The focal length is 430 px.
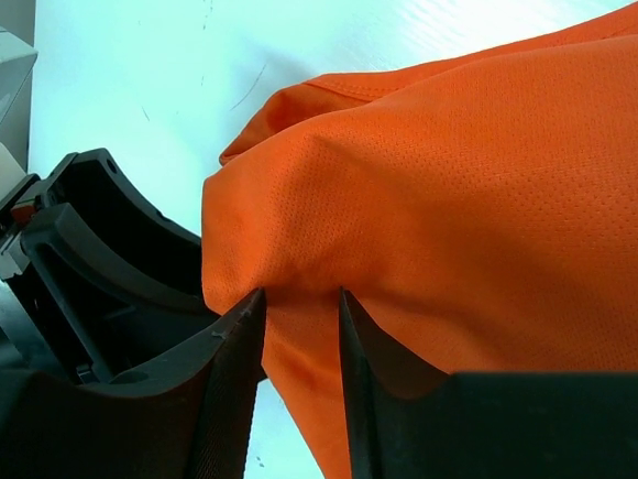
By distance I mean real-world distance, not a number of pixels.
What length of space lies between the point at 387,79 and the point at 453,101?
69 millimetres

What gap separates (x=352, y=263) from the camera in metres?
0.144

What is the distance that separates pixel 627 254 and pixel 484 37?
103 millimetres

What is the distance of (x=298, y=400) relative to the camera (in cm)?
18.0

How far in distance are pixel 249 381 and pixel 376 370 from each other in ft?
0.141

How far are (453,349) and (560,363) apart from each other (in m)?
0.034

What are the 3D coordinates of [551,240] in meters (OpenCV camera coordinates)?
(0.059, 0.000, 0.108)

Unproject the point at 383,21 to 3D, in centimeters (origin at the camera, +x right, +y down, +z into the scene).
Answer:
(2.8, -9.4, 18.6)

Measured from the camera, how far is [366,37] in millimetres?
193

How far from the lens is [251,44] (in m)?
0.234

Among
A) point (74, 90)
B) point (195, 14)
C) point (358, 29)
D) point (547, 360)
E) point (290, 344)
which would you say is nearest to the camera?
point (547, 360)

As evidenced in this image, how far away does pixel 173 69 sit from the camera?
27.9cm

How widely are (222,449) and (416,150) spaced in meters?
0.087

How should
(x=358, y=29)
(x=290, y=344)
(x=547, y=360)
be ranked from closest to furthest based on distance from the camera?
(x=547, y=360), (x=290, y=344), (x=358, y=29)

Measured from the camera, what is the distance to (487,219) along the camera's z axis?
116 millimetres

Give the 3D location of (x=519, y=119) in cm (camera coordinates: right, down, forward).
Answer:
(5.1, -3.1, 11.0)

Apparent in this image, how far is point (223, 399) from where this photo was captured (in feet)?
0.278

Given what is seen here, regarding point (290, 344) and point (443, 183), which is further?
point (290, 344)

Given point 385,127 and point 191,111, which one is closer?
point 385,127

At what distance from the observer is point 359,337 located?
10.0 centimetres

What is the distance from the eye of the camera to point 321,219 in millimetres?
136

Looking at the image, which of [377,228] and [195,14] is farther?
[195,14]
